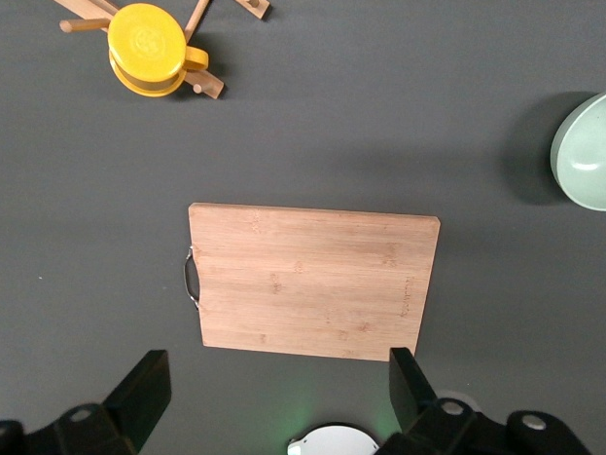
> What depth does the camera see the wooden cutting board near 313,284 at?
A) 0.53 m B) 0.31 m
A
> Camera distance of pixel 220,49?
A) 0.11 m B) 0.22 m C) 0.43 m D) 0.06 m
C
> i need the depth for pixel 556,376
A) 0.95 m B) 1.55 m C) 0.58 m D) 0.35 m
C
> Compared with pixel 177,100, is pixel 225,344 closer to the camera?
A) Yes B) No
B
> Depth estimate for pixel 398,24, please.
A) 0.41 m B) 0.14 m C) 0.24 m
A
